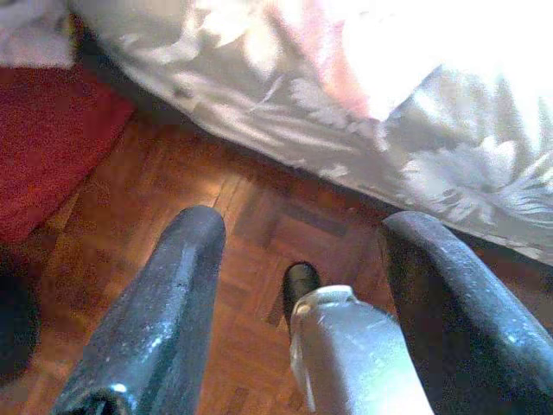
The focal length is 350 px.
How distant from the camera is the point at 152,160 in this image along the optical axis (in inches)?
26.64

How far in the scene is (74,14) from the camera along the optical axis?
1.071 ft

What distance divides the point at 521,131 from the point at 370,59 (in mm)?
130

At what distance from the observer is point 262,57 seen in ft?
0.913

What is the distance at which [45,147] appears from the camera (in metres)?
0.549

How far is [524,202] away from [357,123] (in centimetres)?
17.6

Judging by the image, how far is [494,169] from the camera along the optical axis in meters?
0.290

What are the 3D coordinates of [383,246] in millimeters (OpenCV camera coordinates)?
(32, 12, 103)

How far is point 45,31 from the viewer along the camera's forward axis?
1.030ft

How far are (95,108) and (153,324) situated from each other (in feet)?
2.030

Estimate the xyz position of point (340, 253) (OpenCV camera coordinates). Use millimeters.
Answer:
(122, 89, 656)

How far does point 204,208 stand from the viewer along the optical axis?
0.325 feet

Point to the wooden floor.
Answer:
[173, 217]

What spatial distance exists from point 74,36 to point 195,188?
0.352 m

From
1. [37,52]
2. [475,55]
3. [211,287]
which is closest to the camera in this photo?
[211,287]

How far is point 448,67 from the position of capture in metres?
0.247

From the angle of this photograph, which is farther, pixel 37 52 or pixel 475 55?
pixel 37 52

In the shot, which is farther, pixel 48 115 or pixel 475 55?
pixel 48 115
